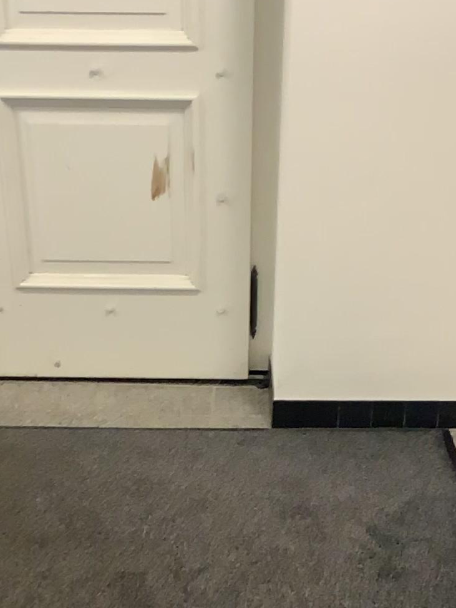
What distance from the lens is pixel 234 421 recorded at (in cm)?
297

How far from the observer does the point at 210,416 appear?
2995 mm

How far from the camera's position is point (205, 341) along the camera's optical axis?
3.15 m

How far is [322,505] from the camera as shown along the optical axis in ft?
8.39

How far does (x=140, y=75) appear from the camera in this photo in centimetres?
284

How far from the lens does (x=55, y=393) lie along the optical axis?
10.3ft

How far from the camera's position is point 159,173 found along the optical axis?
2.95 metres

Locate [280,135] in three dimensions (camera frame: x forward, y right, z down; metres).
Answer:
(2.63, 0.14, -0.43)

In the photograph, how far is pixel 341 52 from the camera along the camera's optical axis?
2524mm

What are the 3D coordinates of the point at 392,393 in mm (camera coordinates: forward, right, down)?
(2927, 487, 264)

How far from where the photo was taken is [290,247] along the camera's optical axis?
2736 millimetres
